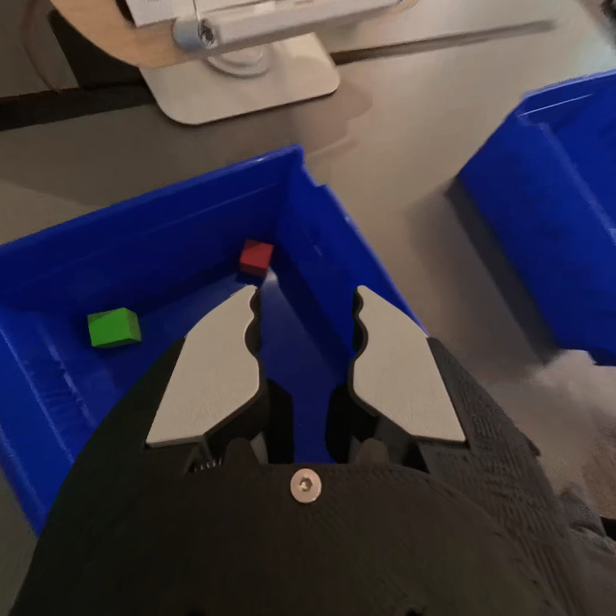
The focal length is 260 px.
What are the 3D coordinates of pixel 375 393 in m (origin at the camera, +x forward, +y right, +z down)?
(0.072, 0.019, 0.024)

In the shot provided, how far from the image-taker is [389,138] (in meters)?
0.339

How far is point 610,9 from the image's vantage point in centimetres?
135.9

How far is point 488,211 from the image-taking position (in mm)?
333

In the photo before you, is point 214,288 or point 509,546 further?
point 214,288

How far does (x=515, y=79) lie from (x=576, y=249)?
14.38 inches

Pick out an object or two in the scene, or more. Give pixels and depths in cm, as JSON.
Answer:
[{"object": "green cube", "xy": [113, 327], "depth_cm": 19.6}, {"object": "blue bin", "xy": [150, 216], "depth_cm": 15.8}, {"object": "red cube", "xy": [255, 257], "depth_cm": 23.3}]

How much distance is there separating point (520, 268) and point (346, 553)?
39.9 centimetres

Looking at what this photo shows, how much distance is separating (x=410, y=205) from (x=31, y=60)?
0.420m

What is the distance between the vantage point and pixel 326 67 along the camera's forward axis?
335 mm

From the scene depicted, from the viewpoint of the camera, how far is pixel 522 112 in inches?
10.97

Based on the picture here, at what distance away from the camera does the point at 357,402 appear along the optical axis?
70 mm

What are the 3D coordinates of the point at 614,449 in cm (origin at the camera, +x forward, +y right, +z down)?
(31.0, 36.8, 17.0)

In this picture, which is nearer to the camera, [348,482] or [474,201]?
[348,482]

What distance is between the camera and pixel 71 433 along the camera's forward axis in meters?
0.143

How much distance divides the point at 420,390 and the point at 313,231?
0.165 meters

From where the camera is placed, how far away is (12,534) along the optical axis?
0.588 ft

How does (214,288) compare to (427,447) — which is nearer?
(427,447)
